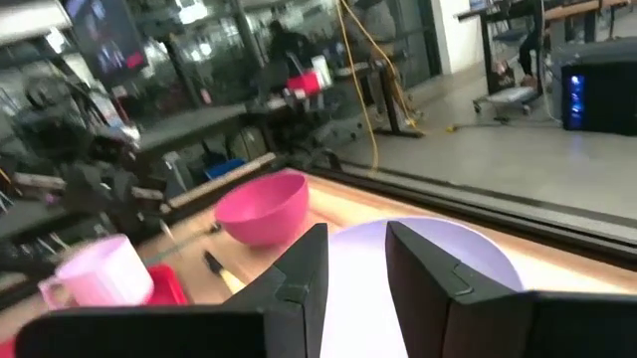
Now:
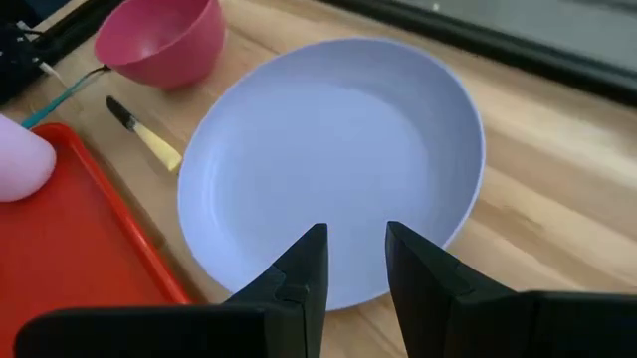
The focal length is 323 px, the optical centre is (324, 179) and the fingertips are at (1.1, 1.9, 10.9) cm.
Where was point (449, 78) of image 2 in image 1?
[487, 242]
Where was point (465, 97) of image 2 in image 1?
[502, 254]
